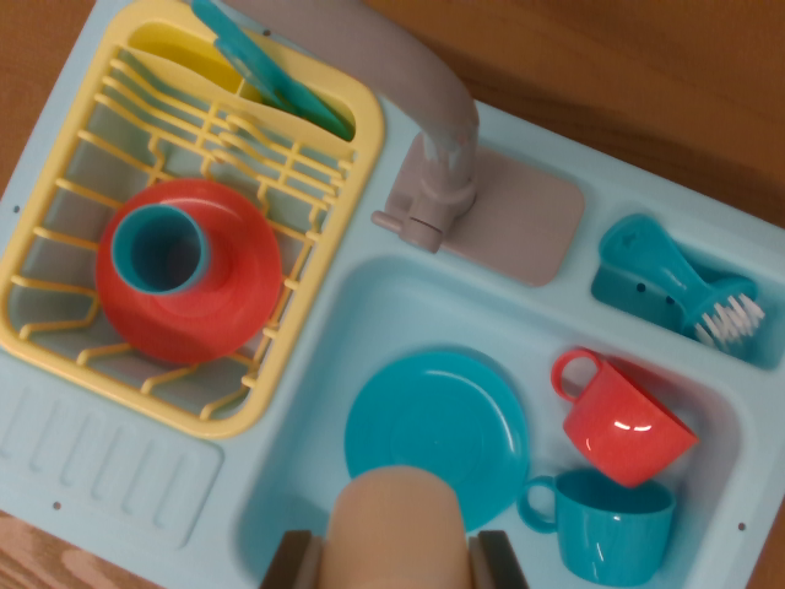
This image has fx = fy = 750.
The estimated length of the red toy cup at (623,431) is 7.4 centimeters.
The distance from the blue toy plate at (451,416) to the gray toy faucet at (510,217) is 12.2 centimeters.
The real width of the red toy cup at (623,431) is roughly 4.2 centimeters.
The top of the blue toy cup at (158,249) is 12.2 centimeters above the table.
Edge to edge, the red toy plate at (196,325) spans 9.7 centimeters.
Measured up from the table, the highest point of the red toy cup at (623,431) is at 9.2 centimeters.
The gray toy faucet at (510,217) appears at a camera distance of 33.4 centimeters.
